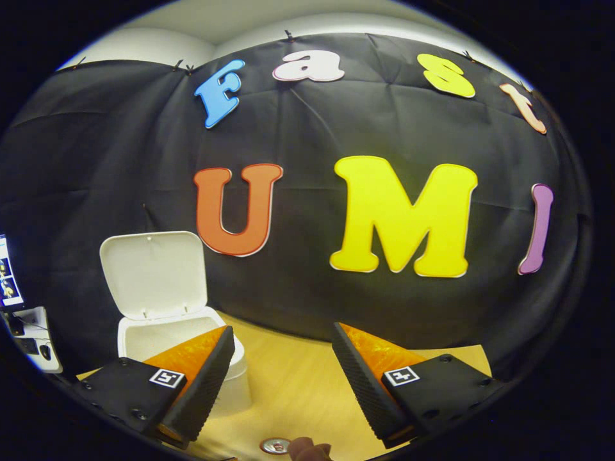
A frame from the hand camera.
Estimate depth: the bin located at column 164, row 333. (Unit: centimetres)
28.2
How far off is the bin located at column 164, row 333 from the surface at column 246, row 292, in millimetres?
327
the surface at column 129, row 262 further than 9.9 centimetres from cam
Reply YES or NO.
YES.
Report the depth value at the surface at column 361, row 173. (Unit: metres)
0.463
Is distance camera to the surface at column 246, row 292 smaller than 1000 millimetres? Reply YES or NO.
YES.
